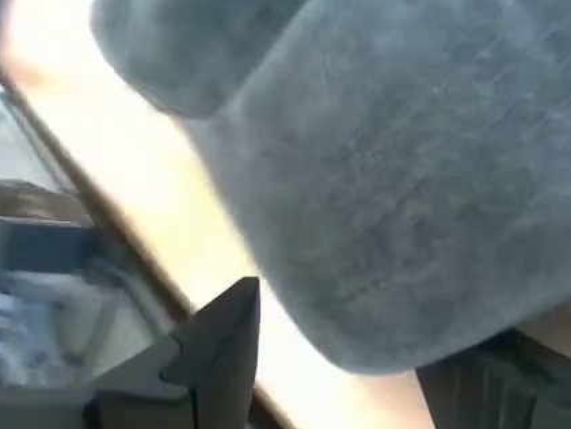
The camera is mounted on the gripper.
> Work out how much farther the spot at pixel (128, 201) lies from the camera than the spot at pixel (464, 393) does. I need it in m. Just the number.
0.141
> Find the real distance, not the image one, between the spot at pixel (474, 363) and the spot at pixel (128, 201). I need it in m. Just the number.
0.185
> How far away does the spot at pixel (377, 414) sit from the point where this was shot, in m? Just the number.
0.119
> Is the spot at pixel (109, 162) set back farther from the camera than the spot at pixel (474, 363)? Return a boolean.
True
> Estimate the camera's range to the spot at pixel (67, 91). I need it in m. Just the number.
0.299
